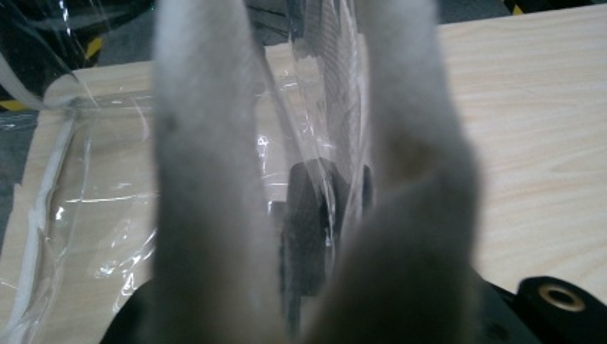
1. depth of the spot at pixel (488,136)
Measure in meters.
Approximately 0.244 meters.
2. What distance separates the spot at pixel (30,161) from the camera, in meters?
It's 0.233 meters away.
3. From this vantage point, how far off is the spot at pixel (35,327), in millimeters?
178 millimeters, roughly.
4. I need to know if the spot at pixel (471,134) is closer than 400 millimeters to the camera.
Yes.
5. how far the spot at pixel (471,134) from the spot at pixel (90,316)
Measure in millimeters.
It comes to 290 millimeters.
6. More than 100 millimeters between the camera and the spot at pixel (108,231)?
Yes.
